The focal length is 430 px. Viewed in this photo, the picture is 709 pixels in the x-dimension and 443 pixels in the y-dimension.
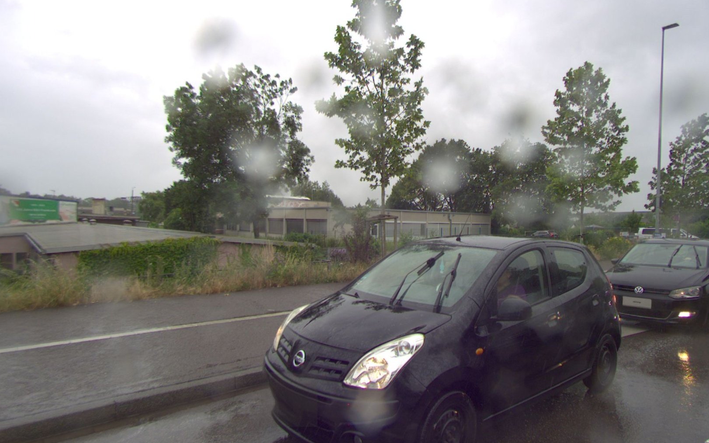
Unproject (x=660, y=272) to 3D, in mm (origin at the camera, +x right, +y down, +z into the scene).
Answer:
(4783, 766, 6584)

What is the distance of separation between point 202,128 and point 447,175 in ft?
175

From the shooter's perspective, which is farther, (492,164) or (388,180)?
(492,164)

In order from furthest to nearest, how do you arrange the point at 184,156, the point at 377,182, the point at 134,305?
the point at 184,156
the point at 377,182
the point at 134,305

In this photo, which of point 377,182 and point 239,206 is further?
point 239,206

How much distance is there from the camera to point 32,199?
4666 cm

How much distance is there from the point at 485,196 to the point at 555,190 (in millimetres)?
51768

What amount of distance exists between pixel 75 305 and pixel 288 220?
4760 cm

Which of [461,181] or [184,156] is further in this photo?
[461,181]

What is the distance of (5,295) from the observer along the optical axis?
6.43m

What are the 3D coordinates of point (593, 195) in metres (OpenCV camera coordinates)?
(10.37, -1.08, 18.37)

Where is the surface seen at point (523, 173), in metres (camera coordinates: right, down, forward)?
(24.08, -6.59, 61.04)

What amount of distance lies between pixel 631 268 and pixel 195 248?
668 inches

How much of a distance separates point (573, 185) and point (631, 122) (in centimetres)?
359

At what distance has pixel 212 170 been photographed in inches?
1301

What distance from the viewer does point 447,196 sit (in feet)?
256

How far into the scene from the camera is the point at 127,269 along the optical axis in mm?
17772

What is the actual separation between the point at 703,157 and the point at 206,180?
33.3 m

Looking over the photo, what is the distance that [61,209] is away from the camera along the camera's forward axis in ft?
158

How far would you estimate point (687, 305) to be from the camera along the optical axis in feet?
20.7

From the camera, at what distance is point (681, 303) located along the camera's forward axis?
247 inches

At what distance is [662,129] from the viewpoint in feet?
75.4

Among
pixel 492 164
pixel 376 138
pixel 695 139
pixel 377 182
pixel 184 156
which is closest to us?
pixel 376 138
